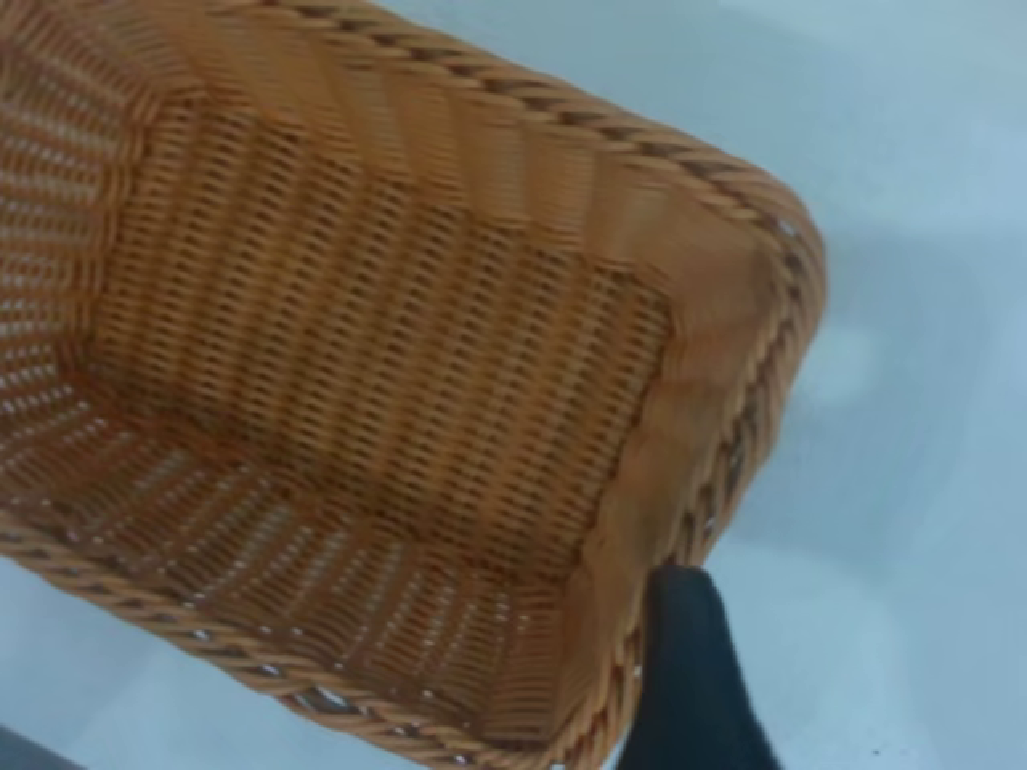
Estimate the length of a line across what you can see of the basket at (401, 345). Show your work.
True size ≈ 20.6 cm
Edge pixels: (208, 660), (459, 42)
Size in the image = √((459 - 208)² + (660 - 42)²) = 667 px
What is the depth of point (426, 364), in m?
0.370
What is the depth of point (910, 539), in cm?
34.6
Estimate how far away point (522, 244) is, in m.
0.361
